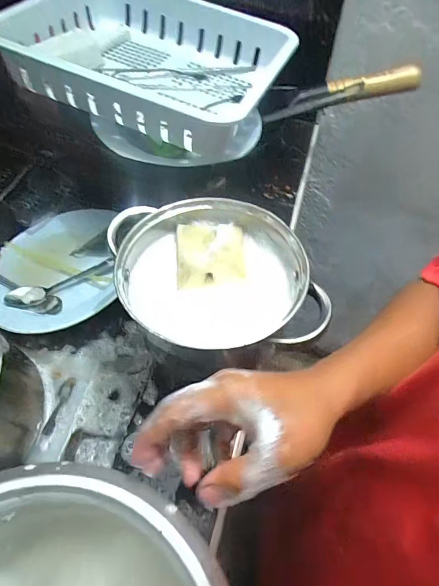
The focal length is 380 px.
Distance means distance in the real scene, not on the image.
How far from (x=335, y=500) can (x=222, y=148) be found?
1.519 feet

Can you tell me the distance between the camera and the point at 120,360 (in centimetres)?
52.9

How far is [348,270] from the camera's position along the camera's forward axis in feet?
3.350

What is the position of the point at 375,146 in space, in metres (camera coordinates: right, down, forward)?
(0.326, -0.303, 0.788)

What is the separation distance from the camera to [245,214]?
44.3cm

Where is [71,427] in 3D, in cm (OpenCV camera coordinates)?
(-18.9, 17.1, 47.8)

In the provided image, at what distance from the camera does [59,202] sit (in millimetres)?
687

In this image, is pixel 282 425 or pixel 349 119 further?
pixel 349 119

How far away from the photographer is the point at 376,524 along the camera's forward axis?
26.7cm

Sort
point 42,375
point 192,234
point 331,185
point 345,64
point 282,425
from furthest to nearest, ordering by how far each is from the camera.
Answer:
point 331,185
point 345,64
point 42,375
point 192,234
point 282,425

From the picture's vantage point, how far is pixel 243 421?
0.760ft

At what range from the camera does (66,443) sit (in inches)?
18.38

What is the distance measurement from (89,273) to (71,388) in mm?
183

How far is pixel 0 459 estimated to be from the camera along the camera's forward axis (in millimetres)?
428

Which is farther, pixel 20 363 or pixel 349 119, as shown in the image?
pixel 349 119

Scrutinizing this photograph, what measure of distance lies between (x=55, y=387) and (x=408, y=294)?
17.40 inches

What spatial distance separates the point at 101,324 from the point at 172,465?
335 mm

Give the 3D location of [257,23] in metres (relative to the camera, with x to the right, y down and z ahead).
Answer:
(0.066, -0.461, 0.653)

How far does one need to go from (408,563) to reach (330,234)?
82.4cm

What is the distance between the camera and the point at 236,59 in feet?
2.543

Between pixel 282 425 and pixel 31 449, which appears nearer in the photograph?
pixel 282 425

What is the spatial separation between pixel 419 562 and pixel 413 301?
0.679 ft

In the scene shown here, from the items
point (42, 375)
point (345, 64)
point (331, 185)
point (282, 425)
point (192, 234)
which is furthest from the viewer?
point (331, 185)
